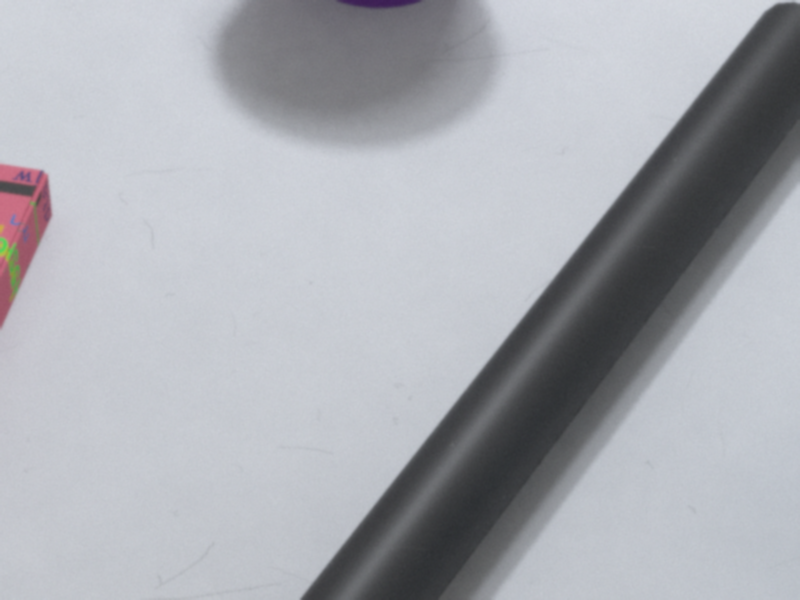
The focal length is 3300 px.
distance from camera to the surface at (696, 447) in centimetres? 80.3 cm or so.
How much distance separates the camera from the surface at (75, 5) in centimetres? Close to 92.5 cm.
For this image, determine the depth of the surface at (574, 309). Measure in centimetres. I'd say 80.1 cm.
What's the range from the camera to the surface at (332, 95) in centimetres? Depth: 89.7 cm.
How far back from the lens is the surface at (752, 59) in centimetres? The camera is 86.8 cm from the surface at (752, 59).
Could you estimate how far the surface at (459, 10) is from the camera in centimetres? Its depth is about 92.3 cm.
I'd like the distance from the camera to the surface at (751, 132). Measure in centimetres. Close to 85.3 cm.
